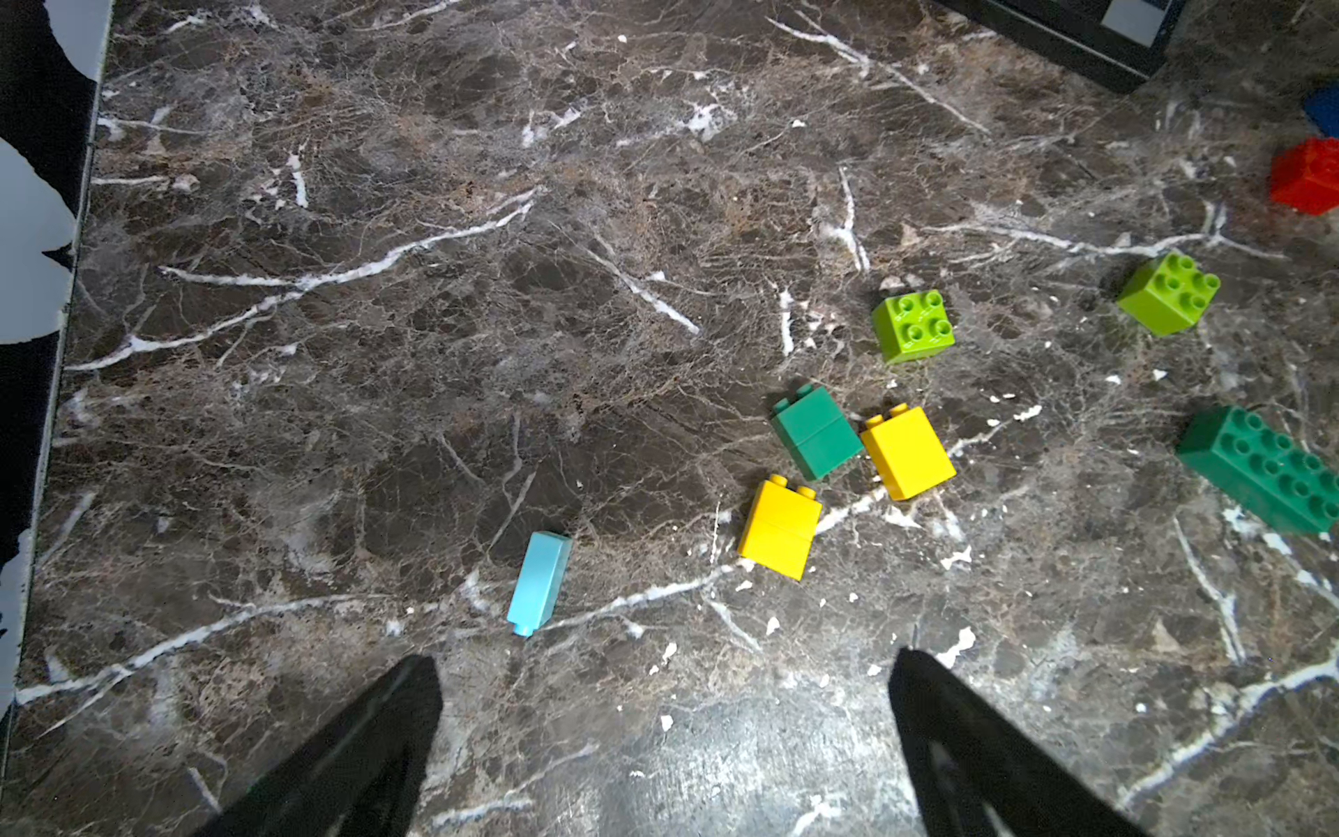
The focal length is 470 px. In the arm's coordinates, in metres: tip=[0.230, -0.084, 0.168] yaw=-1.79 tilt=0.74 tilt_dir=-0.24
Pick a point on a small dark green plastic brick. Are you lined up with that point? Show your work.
Small dark green plastic brick: pixel (814, 433)
Where the gripper would land if lowered straight down: (651, 593)
Offset right in the image ≈ 0.088 m
Offset up in the image ≈ 0.077 m
Image right, in the arm's axes = (cos(yaw), sin(yaw)) = (cos(-1.79), sin(-1.79)) = (-0.217, -0.976)
Image up, in the arm's axes = (-sin(yaw), cos(yaw)) = (0.976, -0.217)
Move = offset right × image right + offset up × image up = 0.088 × (-0.217, -0.976) + 0.077 × (0.976, -0.217) = (0.056, -0.103) m
Goal = tip + move = (0.230, -0.084) + (0.056, -0.103) = (0.286, -0.187) m
Distance to move = √(0.056² + (-0.103)²) = 0.117 m
Lined up (within 0.02 m)? 0.117 ≥ 0.02, so no
